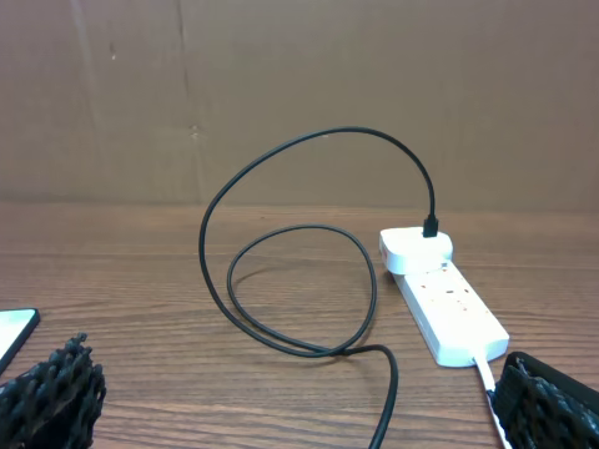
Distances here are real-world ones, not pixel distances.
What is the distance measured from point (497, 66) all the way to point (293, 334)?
441mm

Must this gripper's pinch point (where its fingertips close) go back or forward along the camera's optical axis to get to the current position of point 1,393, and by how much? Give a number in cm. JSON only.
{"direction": "back", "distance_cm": 2.6}

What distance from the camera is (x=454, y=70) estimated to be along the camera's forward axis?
0.536 meters

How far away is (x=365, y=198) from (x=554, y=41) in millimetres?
322

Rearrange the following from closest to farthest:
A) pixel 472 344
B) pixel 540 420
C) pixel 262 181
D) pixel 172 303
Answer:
pixel 540 420 → pixel 472 344 → pixel 172 303 → pixel 262 181

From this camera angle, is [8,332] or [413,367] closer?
[413,367]

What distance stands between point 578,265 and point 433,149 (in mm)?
237

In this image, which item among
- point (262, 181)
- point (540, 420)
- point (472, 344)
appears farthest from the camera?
point (262, 181)

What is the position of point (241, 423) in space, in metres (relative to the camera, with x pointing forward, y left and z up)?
(0.288, 0.041, -0.141)

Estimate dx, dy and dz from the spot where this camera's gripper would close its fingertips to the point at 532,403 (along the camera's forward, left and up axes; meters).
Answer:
(-0.013, -0.046, -0.002)

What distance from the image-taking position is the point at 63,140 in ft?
1.993

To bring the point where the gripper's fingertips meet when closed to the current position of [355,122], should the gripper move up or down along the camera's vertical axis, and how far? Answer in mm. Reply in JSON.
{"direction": "up", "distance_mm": 179}

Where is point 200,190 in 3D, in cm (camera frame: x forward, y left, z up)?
(63.3, 15.4, 5.3)

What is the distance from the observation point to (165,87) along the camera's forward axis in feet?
1.857

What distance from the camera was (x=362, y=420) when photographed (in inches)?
11.37

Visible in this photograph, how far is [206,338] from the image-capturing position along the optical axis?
0.366 metres

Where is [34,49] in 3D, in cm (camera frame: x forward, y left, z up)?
(55.1, 36.2, 24.0)

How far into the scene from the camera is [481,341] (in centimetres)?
32.5

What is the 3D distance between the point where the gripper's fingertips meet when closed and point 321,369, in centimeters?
25.3

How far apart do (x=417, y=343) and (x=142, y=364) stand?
237mm

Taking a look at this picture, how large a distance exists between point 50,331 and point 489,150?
0.584m

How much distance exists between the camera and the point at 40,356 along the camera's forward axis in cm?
34.8

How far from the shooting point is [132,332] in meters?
0.375

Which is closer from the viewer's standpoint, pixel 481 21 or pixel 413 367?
pixel 413 367

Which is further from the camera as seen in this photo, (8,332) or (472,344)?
(8,332)

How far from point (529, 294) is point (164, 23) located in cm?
55.0

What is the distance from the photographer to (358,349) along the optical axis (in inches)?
13.59
